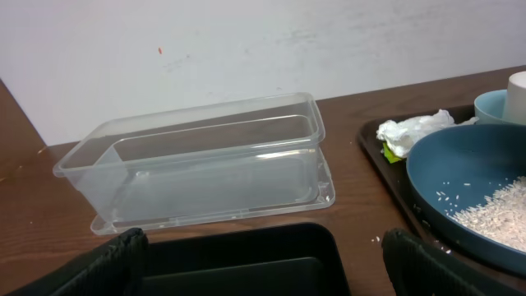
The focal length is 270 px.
* **viewer distance to the white cup at (x=514, y=115):** 33.6 cm
* **the white cup at (x=514, y=115) side-to-side offset:** right 31.6 cm
